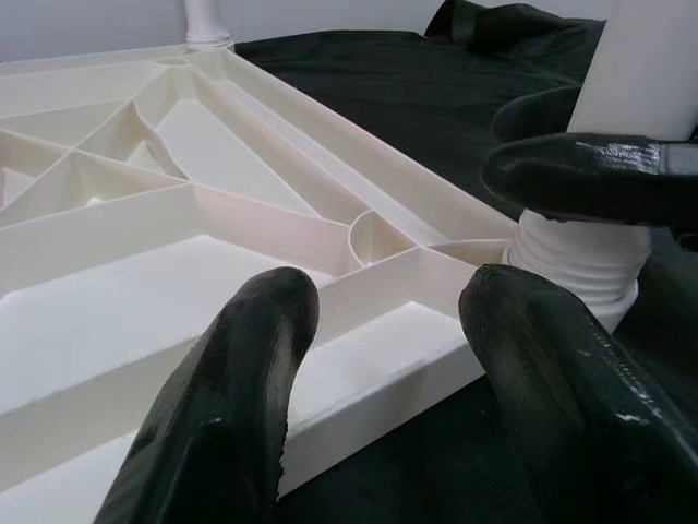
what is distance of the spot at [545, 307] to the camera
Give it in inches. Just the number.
2.9
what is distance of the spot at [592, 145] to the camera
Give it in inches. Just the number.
4.4
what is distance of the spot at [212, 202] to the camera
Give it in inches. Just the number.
8.1
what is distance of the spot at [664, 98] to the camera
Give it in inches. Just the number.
4.3
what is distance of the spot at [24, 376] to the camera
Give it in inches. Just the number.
6.4
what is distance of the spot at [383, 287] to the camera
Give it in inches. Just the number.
6.6
